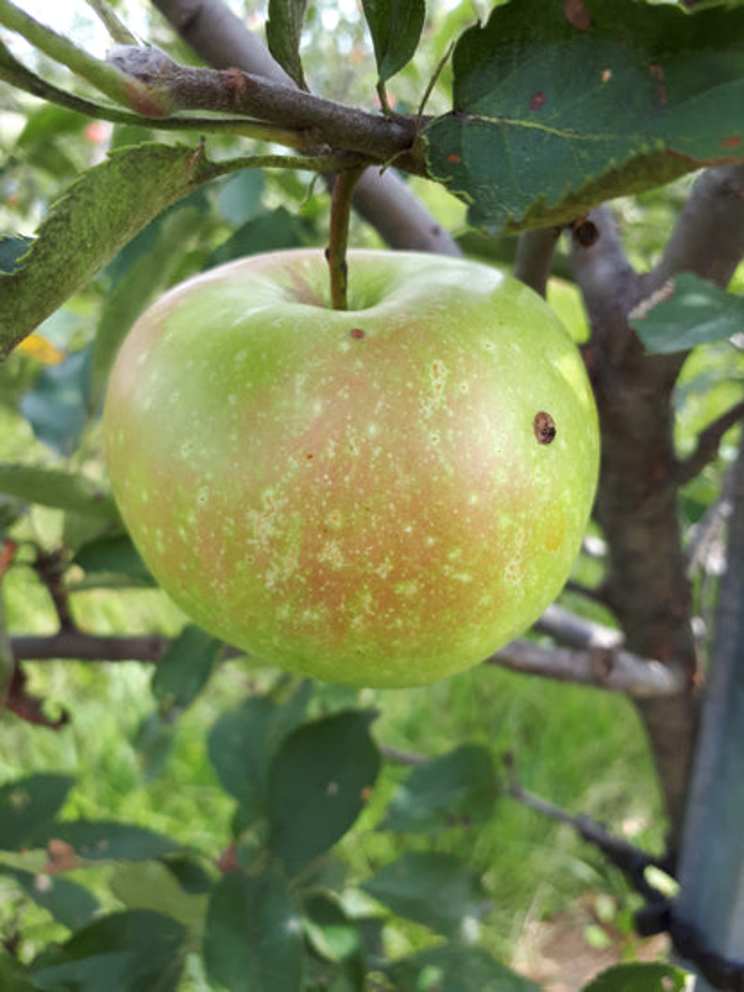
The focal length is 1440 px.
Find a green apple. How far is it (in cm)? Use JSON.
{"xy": [355, 462], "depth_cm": 23.7}
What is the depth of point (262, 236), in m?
0.325
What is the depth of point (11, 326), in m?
0.210
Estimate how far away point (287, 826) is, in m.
0.347
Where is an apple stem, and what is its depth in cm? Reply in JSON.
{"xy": [340, 235], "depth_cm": 25.3}
